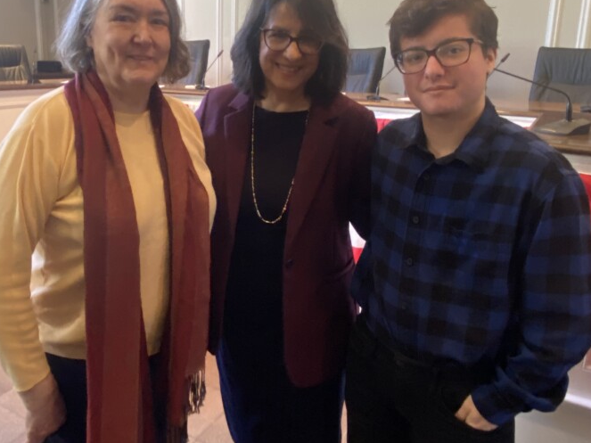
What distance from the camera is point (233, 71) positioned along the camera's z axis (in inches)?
44.4

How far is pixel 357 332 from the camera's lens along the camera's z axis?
1.08 meters

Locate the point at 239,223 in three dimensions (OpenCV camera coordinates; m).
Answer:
(-0.11, 0.00, 1.06)

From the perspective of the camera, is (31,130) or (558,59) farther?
(558,59)

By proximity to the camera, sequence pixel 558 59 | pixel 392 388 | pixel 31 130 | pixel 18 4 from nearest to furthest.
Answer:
pixel 31 130
pixel 392 388
pixel 558 59
pixel 18 4

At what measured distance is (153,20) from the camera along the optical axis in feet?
2.81

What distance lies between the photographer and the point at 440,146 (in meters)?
0.92

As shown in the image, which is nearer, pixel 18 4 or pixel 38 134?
pixel 38 134

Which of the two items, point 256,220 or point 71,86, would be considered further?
point 256,220

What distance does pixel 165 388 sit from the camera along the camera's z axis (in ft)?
3.35

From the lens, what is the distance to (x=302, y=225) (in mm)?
1023

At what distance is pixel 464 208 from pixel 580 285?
19cm

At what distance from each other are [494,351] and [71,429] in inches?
28.6

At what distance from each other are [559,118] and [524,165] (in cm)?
141

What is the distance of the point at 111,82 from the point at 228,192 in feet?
1.02

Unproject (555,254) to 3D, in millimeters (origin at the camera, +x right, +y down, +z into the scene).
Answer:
(373, 44, 824)

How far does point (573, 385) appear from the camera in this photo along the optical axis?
1.45 meters

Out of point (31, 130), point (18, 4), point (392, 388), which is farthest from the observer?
point (18, 4)

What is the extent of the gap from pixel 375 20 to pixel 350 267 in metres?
4.15

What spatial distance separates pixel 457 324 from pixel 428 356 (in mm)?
85

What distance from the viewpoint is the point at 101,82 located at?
2.88 ft

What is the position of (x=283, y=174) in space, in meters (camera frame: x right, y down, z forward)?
(-0.02, -0.09, 1.05)

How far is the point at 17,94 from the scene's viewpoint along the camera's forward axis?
331cm
